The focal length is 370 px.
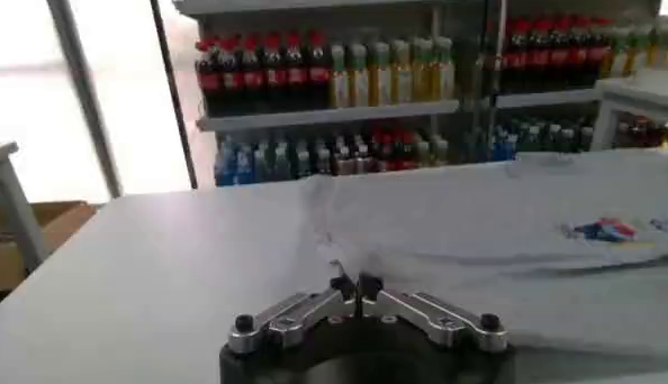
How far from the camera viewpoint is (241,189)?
52.4 cm

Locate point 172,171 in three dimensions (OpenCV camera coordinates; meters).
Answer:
(-0.854, -0.110, 1.955)

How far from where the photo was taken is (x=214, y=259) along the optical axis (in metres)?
0.370

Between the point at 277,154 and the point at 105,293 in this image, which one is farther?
the point at 277,154

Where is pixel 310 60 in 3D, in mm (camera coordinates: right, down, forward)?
(-76, -432, 1212)

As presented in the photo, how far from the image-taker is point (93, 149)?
1855 mm

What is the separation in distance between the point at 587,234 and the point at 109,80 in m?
1.998

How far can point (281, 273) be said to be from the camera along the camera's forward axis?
34.5cm

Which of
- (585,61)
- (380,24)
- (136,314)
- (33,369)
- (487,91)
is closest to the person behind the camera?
(33,369)

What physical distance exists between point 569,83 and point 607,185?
1059mm

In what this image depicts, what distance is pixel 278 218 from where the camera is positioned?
440 millimetres

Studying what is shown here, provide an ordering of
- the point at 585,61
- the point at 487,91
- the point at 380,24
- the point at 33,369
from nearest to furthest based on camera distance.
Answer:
the point at 33,369 < the point at 487,91 < the point at 585,61 < the point at 380,24

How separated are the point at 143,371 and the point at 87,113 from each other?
6.309ft

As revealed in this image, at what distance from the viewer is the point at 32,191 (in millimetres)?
1969

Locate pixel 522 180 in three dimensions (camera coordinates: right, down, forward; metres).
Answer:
(0.256, -0.016, 0.503)

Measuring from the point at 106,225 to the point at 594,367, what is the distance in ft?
1.639

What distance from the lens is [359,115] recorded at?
1.261 metres

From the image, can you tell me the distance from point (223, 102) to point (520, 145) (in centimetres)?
108.2

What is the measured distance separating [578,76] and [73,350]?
159.3 centimetres

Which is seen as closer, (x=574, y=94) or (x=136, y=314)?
(x=136, y=314)

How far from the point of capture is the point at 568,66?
1.302 m

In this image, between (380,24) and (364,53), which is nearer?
(364,53)

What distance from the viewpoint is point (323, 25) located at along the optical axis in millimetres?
1479
